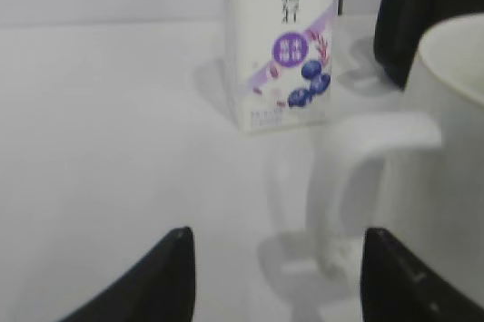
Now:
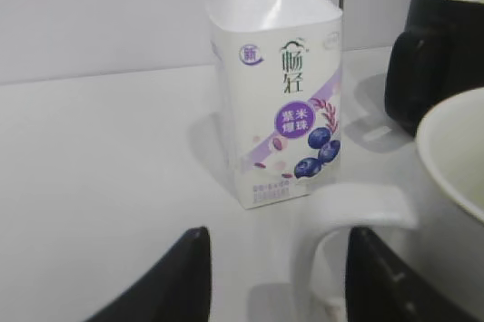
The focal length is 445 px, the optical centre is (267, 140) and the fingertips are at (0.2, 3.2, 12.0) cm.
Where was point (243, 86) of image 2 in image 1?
[246, 13]
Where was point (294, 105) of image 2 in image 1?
[290, 35]
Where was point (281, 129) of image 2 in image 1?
[278, 57]
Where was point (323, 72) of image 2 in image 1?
[318, 5]
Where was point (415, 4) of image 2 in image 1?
out of view
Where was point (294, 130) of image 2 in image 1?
[289, 59]
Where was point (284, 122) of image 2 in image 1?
[281, 51]
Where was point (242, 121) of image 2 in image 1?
[244, 47]
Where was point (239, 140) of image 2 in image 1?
[239, 65]
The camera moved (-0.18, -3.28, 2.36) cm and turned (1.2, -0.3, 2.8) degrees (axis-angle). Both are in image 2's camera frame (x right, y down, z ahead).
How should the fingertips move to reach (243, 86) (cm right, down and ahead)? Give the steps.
In image 1: (246, 13)
Lens distortion: small
With the camera's turn undone = (246, 13) rotated by (-1.2, 0.3, -2.8) degrees = (243, 24)
Shift in y = 24 − 86 = -62 px
Pixels from centre = 24 − 140 = -116 px
Depth = (focal length × move down − pixels from centre × move ahead) / shift = (445 × (-3.28) − (-116) × 2.36) / (-62) = (-1459.6 − (-273.76)) / (-62) = -1185.84 / (-62) = 19.1 cm
Right of the camera = (x − centre x) × depth / focal length = (243 − 267) × 19.1 / 445 = -1.0 cm
Down from the camera = (y − centre y) × depth / focal length = (86 − 140) × 19.1 / 445 = -2.3 cm
From the fingertips = (right, down, depth) − fingertips = (-1.0, -2.3, 19.1) − (0.2, 3.2, 12.0) = (-1.2, -5.5, 7.1) cm
If I closed now, would that point be between the fingertips? no
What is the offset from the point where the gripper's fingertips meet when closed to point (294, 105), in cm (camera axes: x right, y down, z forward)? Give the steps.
In image 1: (290, 35)
Lens distortion: small
With the camera's turn undone = (290, 35) rotated by (-1.2, 0.3, -2.8) degrees = (287, 44)
Shift in y = 44 − 105 = -61 px
Pixels from centre = 44 − 140 = -96 px
Depth = (focal length × move down − pixels from centre × move ahead) / shift = (445 × (-3.28) − (-96) × 2.36) / (-61) = (-1459.6 − (-226.56)) / (-61) = -1233.04 / (-61) = 20.2 cm
Right of the camera = (x − centre x) × depth / focal length = (294 − 267) × 20.2 / 445 = 1.2 cm
Down from the camera = (y − centre y) × depth / focal length = (105 − 140) × 20.2 / 445 = -1.6 cm
From the fingertips = (right, down, depth) − fingertips = (1.2, -1.6, 20.2) − (0.2, 3.2, 12.0) = (1.0, -4.8, 8.2) cm
If I closed now, would that point be between the fingertips? no
